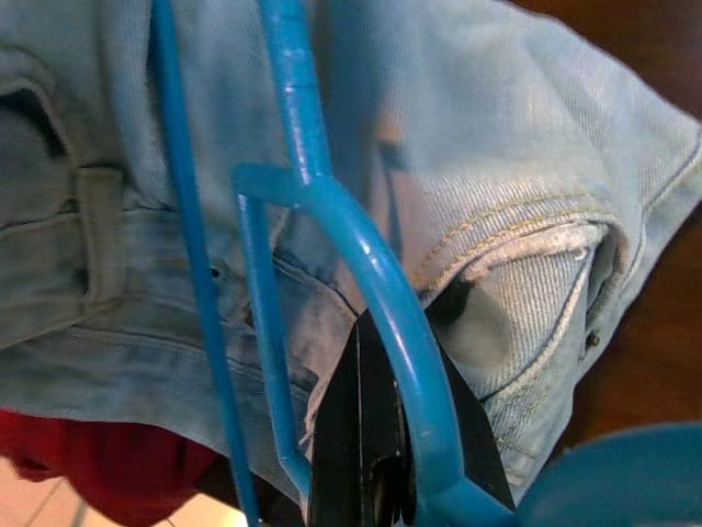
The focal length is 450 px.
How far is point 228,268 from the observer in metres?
0.150

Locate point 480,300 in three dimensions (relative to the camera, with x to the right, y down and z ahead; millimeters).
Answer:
(27, 9, 92)

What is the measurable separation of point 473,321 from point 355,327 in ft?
0.086

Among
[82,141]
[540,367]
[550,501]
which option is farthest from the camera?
[82,141]

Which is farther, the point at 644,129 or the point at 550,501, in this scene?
the point at 644,129

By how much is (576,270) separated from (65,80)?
0.134 meters

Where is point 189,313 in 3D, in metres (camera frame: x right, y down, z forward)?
(-0.060, 0.021, 0.165)

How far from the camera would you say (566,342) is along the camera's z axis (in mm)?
91

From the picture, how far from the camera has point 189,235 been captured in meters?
0.142

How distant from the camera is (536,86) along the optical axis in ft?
0.400

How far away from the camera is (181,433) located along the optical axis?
172 mm

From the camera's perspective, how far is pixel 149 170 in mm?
131

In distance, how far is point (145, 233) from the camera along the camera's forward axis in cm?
14.7

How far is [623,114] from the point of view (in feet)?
0.441

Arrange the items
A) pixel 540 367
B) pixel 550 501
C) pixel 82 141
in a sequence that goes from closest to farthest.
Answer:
pixel 550 501 < pixel 540 367 < pixel 82 141

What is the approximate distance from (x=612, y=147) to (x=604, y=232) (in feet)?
0.157

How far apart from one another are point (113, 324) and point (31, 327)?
0.027 metres

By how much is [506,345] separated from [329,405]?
0.038 m

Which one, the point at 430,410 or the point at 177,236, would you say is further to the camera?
the point at 177,236

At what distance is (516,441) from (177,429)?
0.435 feet

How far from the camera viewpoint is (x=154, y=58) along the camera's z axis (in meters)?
0.122

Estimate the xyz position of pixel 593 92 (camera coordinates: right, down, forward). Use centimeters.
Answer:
(7.2, -4.9, 13.2)
